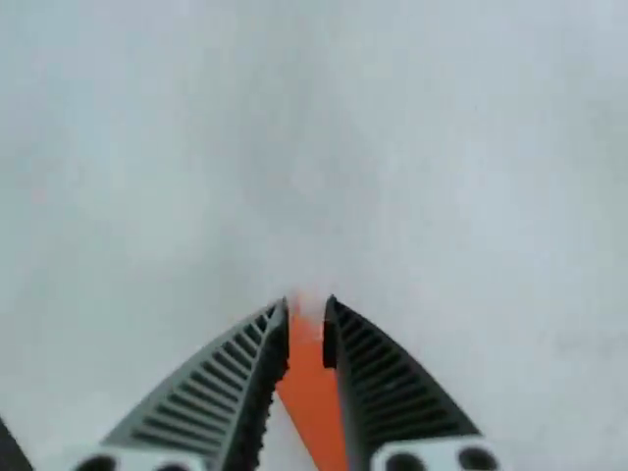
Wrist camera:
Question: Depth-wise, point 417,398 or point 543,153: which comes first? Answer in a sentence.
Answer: Point 417,398 is nearer the lens.

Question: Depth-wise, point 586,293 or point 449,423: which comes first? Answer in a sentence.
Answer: Point 449,423 is nearer the lens.

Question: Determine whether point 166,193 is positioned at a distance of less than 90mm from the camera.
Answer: no

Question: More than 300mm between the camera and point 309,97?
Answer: no

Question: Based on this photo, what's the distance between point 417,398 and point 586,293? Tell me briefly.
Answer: Straight line: 97mm.

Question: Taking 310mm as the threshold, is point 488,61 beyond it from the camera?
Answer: no

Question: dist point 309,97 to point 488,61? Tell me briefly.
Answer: roughly 64mm

